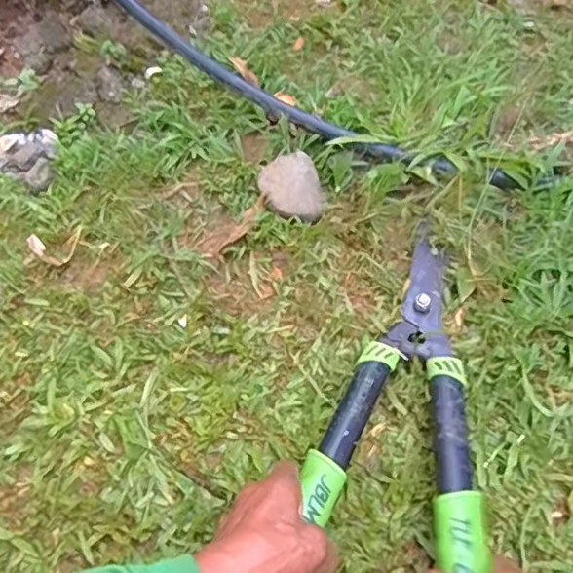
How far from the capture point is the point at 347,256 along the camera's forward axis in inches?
27.12

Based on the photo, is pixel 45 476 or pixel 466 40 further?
pixel 466 40

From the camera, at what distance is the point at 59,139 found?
802 mm

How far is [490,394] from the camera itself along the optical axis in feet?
1.88

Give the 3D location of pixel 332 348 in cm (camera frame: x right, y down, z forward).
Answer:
(4.9, 6.6, 62.0)

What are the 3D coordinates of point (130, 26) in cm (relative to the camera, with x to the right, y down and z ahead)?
(-25.7, -42.7, 95.3)

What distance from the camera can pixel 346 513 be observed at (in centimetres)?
52.4

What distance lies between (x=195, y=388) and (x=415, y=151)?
1.278 feet

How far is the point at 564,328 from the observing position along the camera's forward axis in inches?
23.98

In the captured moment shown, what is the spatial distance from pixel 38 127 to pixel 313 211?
16.73 inches

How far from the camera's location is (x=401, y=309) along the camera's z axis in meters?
0.63

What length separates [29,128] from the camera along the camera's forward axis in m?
0.82

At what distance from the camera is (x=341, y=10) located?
0.95m

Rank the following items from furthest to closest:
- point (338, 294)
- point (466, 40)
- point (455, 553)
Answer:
point (466, 40), point (338, 294), point (455, 553)

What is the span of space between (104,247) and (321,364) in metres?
0.30

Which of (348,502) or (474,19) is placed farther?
(474,19)

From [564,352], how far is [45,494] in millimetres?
527

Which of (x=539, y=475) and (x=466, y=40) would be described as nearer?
(x=539, y=475)

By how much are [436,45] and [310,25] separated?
20.2cm

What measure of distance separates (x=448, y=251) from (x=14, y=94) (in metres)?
0.69

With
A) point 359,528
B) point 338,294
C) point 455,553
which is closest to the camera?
point 455,553

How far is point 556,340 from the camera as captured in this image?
1.991 feet

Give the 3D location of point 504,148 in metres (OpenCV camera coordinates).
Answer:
(0.266, -0.168, 0.707)
